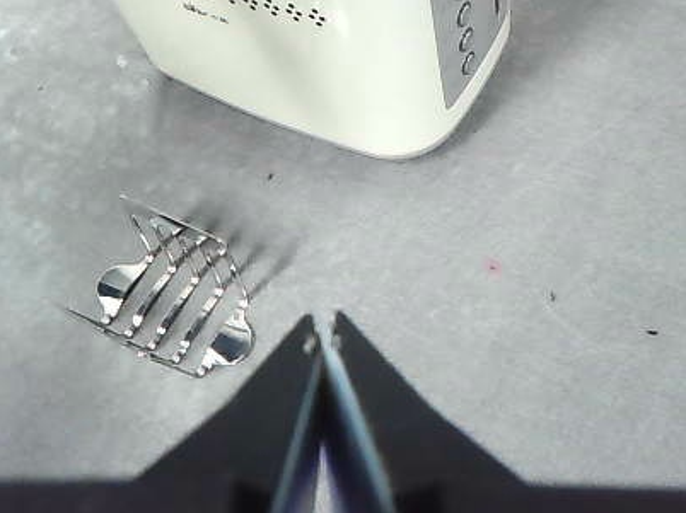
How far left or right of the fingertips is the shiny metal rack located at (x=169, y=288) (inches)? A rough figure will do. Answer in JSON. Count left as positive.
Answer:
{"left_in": 4}
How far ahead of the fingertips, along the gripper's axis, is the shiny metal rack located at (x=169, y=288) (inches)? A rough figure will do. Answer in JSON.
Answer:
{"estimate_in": 13}
